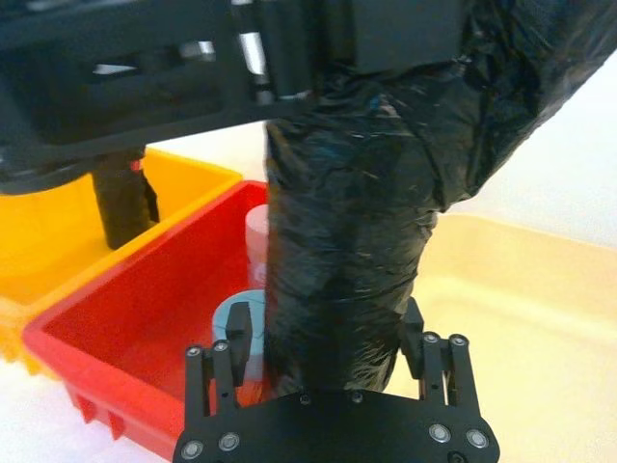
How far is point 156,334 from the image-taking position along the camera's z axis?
29.5 centimetres

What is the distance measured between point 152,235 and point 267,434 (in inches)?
8.86

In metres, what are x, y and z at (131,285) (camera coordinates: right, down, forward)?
(-0.127, 0.039, 0.267)

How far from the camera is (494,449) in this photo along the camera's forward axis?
9.7 centimetres

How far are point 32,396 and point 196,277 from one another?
0.139 meters

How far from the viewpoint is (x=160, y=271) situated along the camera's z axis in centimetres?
29.2

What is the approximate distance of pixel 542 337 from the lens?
0.339 m

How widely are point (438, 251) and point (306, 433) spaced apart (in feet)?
0.982

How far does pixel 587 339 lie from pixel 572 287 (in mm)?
47

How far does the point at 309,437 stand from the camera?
3.96 inches

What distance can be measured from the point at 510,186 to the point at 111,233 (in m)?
0.391

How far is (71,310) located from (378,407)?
20.0cm

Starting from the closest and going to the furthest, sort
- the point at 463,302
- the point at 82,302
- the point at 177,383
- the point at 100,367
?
1. the point at 100,367
2. the point at 82,302
3. the point at 177,383
4. the point at 463,302

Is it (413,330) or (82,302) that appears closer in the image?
(413,330)

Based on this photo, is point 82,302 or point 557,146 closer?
point 82,302

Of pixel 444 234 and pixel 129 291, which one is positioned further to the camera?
pixel 444 234

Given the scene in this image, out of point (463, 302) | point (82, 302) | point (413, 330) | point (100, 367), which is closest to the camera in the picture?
point (413, 330)

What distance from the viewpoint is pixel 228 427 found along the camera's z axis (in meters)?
0.107

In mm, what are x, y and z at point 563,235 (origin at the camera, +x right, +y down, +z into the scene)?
(241, 4, 357)

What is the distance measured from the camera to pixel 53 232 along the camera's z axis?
15.36 inches

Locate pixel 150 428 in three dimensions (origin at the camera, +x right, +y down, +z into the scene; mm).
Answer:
(-73, 90, 171)

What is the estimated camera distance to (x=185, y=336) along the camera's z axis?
0.979 feet

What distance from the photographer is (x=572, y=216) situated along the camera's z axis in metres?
0.347
